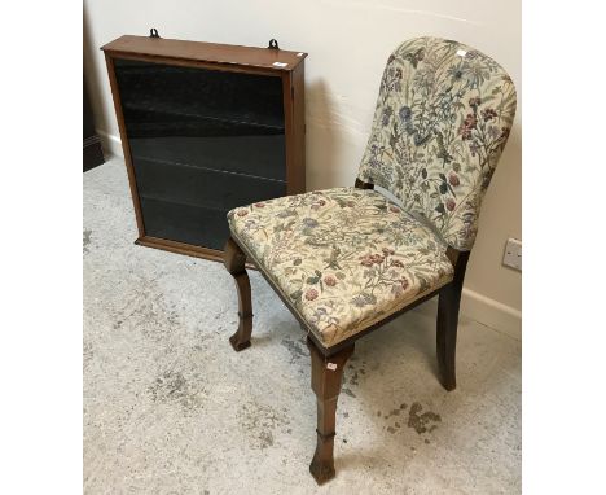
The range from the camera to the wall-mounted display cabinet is 2.68 metres.
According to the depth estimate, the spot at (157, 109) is 2.67 metres from the camera.
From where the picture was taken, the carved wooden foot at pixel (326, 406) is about 2.00 metres away.
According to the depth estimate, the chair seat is 2.05 metres from the camera.
